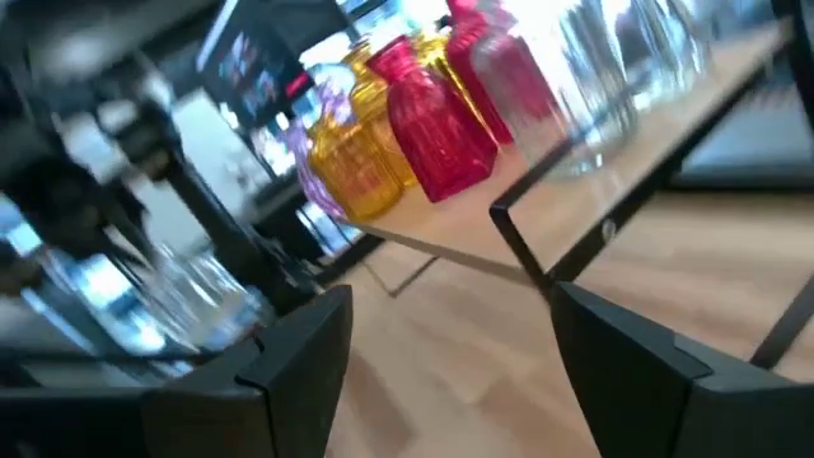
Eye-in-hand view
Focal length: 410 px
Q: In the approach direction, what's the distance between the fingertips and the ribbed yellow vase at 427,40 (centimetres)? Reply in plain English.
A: The remaining forward travel before the fingers are even with the ribbed yellow vase at 427,40 is 32.2 cm.
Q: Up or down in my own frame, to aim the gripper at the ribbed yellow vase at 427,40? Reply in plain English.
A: In the gripper's own frame, pointing straight at the ribbed yellow vase at 427,40 requires the gripper to move up.
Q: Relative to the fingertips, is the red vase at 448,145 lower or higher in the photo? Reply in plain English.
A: In the photo, the red vase at 448,145 appears higher than the fingertips.
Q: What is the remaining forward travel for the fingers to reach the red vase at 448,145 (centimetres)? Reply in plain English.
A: The approach-axis offset between the TCP and the red vase at 448,145 is 19.5 cm.
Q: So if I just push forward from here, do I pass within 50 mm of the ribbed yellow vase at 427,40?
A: no
